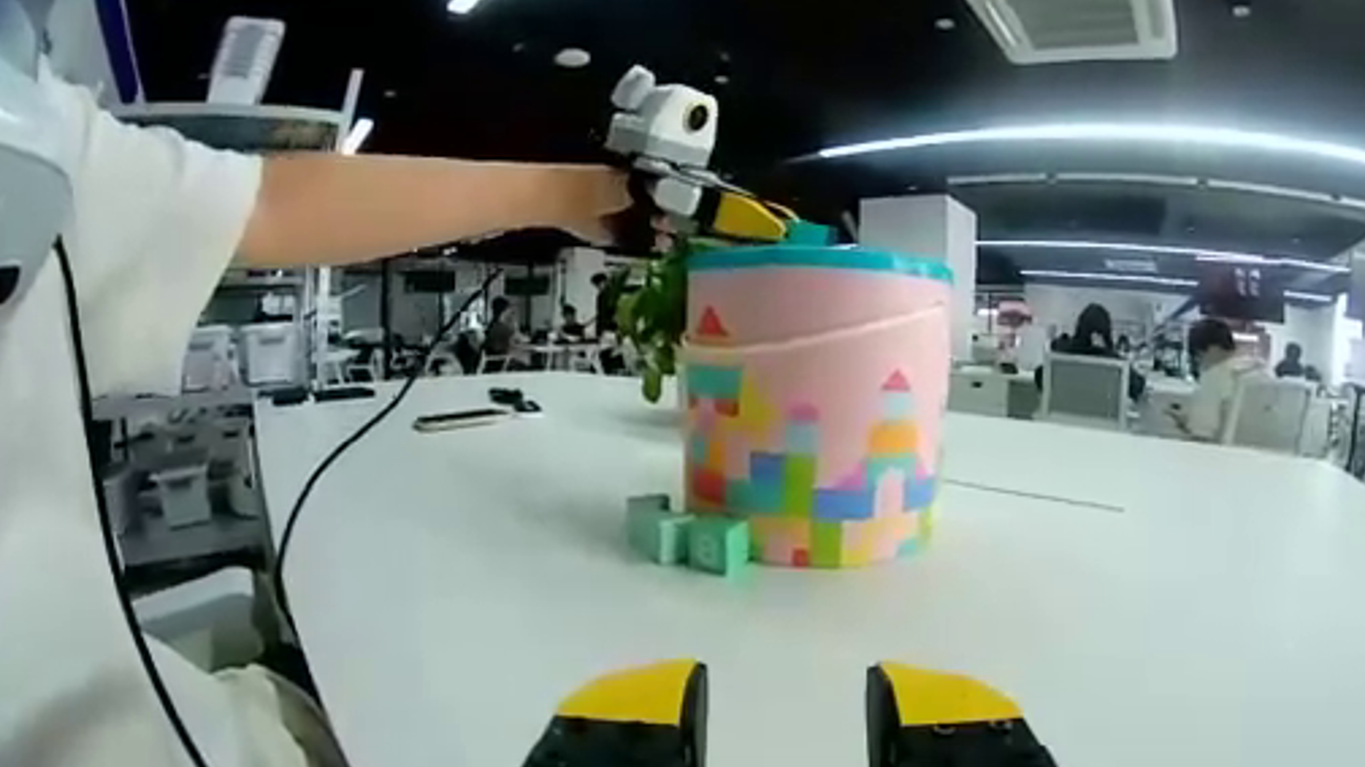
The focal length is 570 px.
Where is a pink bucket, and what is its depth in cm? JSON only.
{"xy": [811, 426], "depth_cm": 34.6}
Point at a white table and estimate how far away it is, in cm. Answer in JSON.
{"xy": [1206, 643], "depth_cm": 21.8}
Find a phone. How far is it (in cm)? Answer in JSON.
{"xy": [456, 421], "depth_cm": 81.1}
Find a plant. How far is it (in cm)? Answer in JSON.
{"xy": [651, 323], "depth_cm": 85.0}
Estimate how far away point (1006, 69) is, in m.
2.775
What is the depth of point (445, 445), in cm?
67.8
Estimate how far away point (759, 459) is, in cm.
35.7
